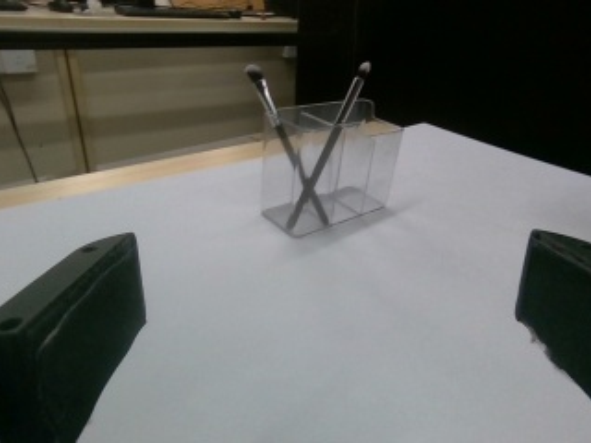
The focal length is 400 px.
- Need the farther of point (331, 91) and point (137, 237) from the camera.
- point (331, 91)
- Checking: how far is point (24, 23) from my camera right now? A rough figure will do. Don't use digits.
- one hundred seven centimetres
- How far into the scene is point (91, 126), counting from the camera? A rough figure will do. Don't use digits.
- one hundred thirty-eight centimetres
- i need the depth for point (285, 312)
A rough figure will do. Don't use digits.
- twenty-seven centimetres
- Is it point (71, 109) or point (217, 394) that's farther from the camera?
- point (71, 109)
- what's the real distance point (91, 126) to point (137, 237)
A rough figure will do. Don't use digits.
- one hundred twenty-four centimetres
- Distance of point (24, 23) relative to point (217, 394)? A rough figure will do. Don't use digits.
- one hundred twenty-eight centimetres
